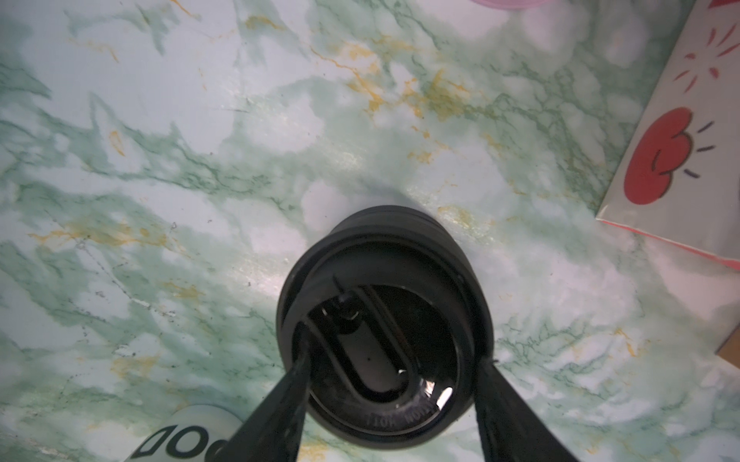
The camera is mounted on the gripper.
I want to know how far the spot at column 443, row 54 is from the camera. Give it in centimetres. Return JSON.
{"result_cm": 12.7}
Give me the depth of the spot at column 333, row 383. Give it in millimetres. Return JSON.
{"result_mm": 99}
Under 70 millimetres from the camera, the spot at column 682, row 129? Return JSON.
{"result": false}
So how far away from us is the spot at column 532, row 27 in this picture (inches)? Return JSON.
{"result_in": 4.9}
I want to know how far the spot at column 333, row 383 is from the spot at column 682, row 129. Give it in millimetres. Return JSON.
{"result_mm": 178}
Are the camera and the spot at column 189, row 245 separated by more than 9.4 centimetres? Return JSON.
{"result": true}
